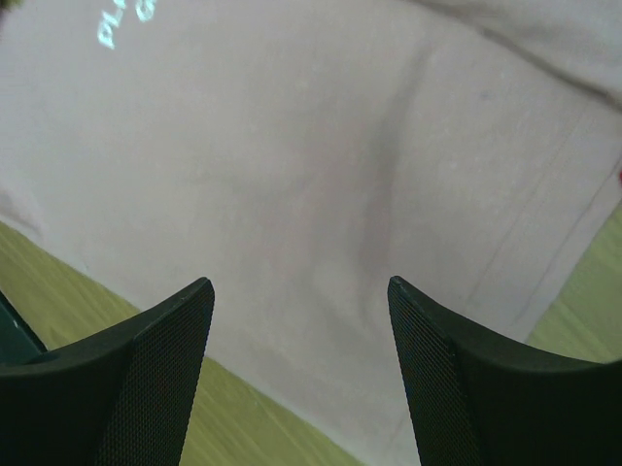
> Let me know the depth of the surface at <196, 445>.
288 millimetres
> For the surface at <247, 212> and the surface at <605, 88>, whose distance to the camera is larger?
the surface at <247, 212>
> Work out how far the surface at <236, 106> is from the surface at <383, 191>.
105 millimetres
> how far the surface at <196, 445> from the surface at <306, 169>
225 millimetres
